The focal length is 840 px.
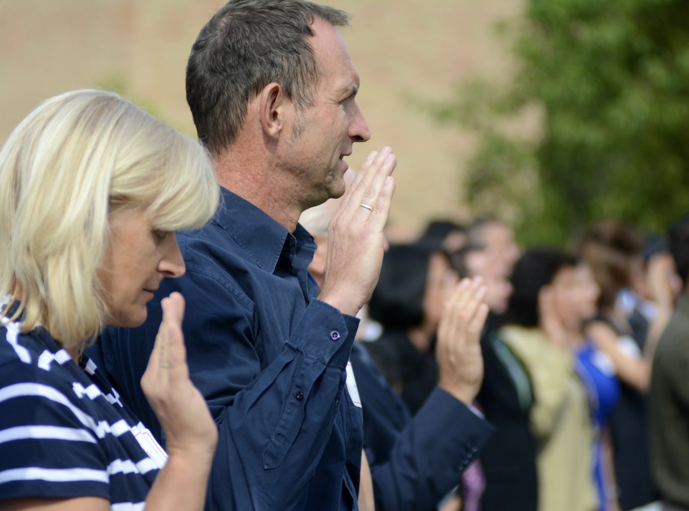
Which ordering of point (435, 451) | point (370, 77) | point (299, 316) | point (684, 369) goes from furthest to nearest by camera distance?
point (370, 77), point (684, 369), point (435, 451), point (299, 316)

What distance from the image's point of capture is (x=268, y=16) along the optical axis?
200cm

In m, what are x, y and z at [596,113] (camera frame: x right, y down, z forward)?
(3.92, -2.20, 12.98)

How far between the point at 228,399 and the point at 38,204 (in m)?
0.53

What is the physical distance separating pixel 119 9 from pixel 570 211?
52.0 ft

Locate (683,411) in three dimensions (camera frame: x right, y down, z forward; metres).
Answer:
(1.68, 0.77, 4.14)

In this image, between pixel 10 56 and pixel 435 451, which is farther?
pixel 10 56

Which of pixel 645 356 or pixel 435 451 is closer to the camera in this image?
pixel 435 451

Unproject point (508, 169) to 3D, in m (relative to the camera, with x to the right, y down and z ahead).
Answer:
(3.08, -1.61, 15.70)

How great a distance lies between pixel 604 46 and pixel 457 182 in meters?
7.58

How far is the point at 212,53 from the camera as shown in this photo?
6.63ft

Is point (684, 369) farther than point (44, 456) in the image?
Yes

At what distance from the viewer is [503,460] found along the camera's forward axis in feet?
14.4

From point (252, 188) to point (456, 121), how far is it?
13766 millimetres

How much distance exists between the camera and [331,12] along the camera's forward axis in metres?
2.13

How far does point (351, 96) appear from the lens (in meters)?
2.06

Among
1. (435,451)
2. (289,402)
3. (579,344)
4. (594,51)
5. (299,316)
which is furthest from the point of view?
(594,51)

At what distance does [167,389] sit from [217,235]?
0.60m

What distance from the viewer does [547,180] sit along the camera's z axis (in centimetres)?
1457

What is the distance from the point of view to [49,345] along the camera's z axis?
1398 millimetres

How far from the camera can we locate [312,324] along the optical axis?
1660 millimetres

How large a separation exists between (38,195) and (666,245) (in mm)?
6114

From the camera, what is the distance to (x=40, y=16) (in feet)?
81.4
